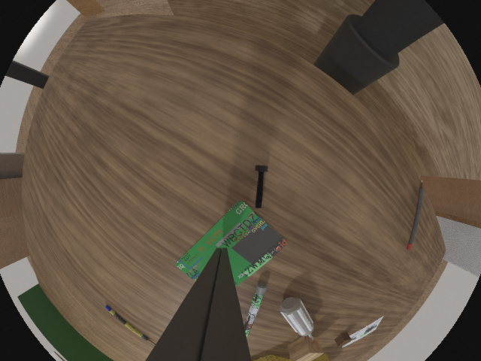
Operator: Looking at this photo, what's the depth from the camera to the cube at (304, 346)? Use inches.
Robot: 4.5 in
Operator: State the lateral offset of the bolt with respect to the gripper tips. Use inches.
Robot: right: 1.1 in
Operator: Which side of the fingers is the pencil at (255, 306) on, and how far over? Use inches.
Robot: right: 1.1 in
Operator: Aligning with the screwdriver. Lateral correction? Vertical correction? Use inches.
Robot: right: 2.6 in; down: 2.7 in
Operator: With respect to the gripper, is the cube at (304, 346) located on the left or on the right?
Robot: right
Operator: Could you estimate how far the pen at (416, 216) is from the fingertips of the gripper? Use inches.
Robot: 9.8 in
